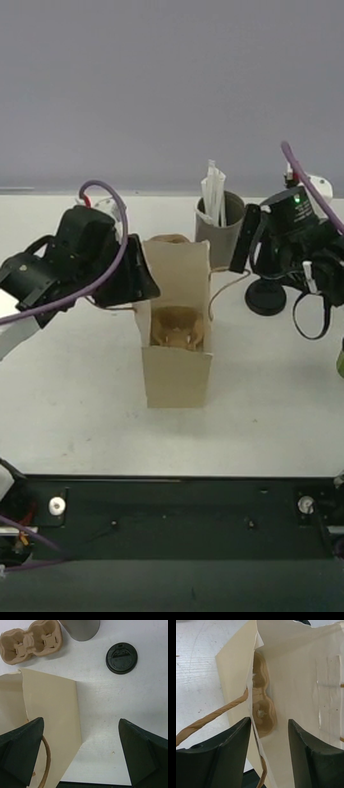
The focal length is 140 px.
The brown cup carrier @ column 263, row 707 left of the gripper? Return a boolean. True
